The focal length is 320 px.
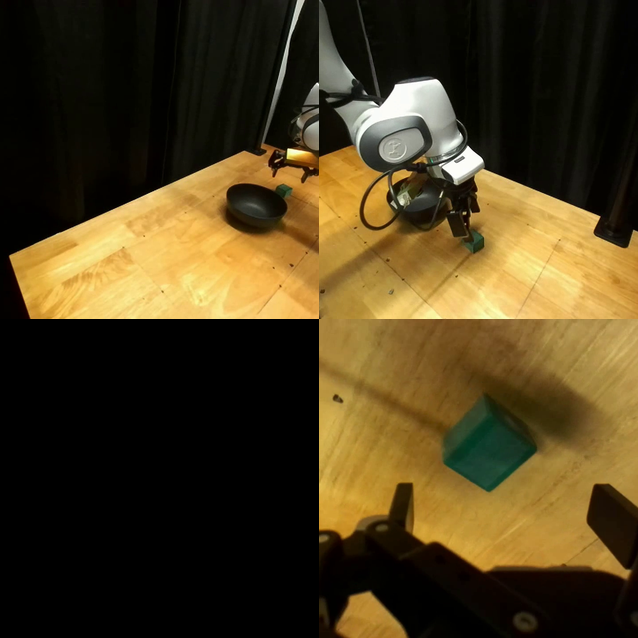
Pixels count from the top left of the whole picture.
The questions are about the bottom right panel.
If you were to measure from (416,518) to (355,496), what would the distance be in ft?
0.150

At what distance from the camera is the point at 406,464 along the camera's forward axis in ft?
0.683

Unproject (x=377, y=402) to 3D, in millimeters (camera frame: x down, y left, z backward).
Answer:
(-44, 58, -183)

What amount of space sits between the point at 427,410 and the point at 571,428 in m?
0.086

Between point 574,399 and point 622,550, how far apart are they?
90mm

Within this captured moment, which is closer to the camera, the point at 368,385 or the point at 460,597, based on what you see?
the point at 460,597

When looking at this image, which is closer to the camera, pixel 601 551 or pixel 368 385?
pixel 368 385

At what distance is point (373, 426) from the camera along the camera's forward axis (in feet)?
0.627

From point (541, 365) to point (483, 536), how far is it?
13.1 centimetres

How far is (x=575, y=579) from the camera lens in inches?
3.72

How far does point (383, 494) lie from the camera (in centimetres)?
22.1

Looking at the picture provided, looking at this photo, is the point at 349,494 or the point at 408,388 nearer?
the point at 408,388

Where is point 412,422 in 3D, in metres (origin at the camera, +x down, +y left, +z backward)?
(-0.034, 0.039, -0.192)

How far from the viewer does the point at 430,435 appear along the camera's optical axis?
19.7 centimetres

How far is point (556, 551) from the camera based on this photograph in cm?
26.3

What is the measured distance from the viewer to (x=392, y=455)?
0.204 m

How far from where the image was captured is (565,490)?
0.228 m

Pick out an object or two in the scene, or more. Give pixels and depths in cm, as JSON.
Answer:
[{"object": "block", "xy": [490, 447], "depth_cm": 17.0}]
